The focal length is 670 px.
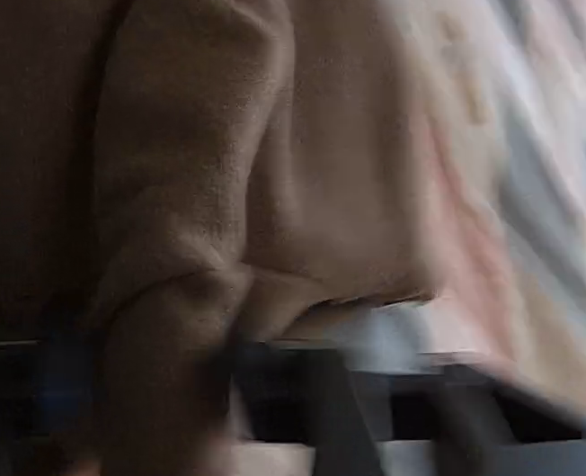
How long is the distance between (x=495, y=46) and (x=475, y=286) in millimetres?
265

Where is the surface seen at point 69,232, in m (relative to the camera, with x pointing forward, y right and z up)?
(0.139, -0.048, 0.001)

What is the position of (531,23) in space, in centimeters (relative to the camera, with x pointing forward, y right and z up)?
(68.1, 27.0, 22.5)

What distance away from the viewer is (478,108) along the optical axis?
45.9cm

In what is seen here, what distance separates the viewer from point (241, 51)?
0.125 m

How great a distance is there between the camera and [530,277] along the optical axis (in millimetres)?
442

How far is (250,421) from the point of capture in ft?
0.325

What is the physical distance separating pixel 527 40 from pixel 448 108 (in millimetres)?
292

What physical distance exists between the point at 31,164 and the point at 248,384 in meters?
0.070

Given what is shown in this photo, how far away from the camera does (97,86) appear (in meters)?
0.132

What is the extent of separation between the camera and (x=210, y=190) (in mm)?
119

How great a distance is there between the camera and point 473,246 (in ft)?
1.278

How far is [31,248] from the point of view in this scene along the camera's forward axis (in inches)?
5.41

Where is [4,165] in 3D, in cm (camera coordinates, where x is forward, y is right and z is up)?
(13.3, -6.1, 1.5)

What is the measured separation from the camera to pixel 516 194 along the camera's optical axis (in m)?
0.466

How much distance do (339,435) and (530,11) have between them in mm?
725
